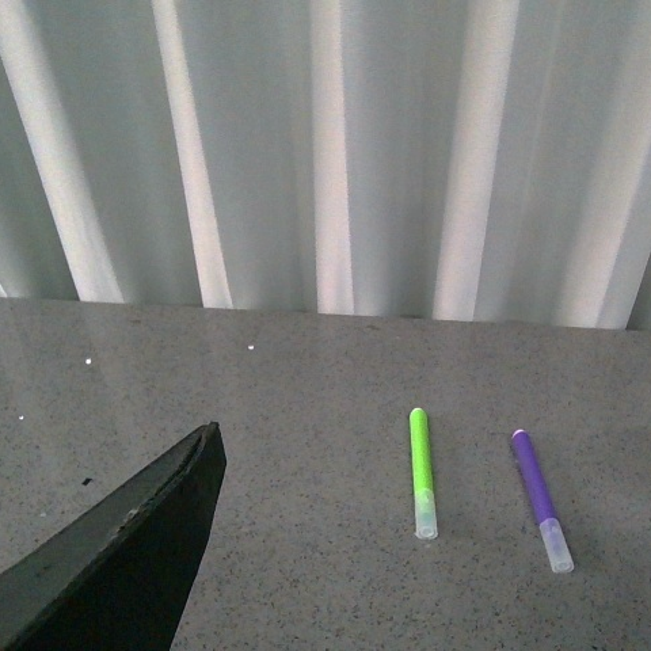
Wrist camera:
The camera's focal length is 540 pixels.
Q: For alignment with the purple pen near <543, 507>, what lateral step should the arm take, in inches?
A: right: 4
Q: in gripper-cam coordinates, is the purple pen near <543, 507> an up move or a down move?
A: down
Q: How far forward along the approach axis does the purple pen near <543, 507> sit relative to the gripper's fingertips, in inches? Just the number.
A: 8
